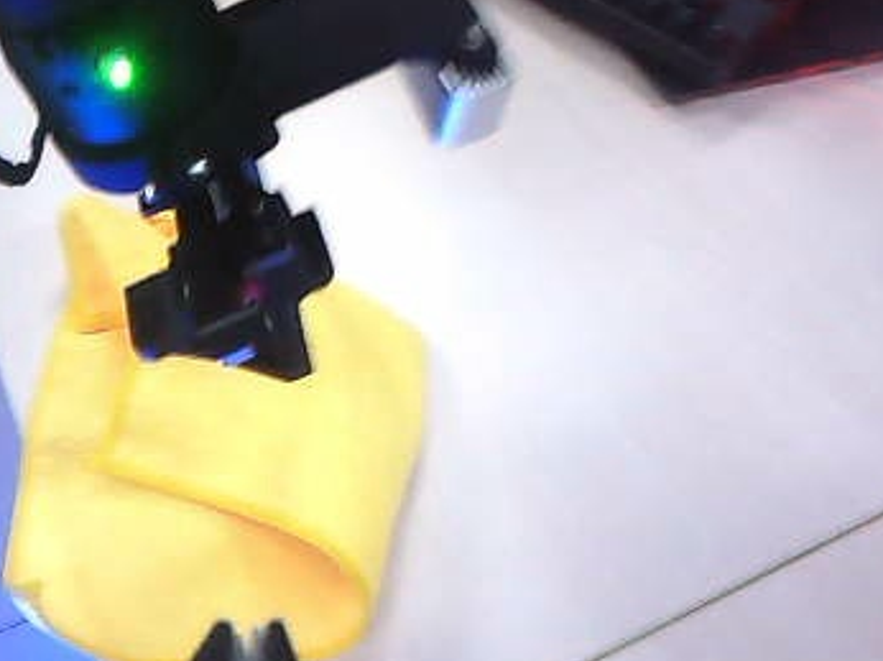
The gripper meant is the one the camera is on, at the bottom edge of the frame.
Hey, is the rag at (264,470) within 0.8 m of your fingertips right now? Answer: yes
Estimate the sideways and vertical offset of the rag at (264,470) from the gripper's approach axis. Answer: left 0.030 m, then down 0.233 m
